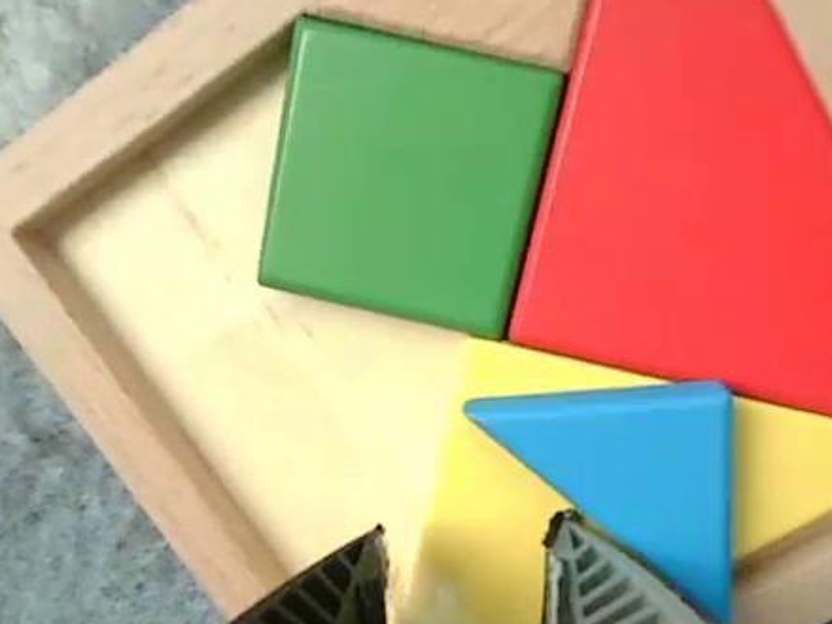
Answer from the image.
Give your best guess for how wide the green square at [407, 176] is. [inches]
~1.4 inches
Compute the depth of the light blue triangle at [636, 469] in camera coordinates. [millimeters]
~115 millimeters
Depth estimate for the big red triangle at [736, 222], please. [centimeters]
~11.0 centimeters
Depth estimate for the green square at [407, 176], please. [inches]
~4.4 inches
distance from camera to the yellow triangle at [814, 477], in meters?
~0.119 meters
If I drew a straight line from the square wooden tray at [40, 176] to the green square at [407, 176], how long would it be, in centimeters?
~5.2 centimeters
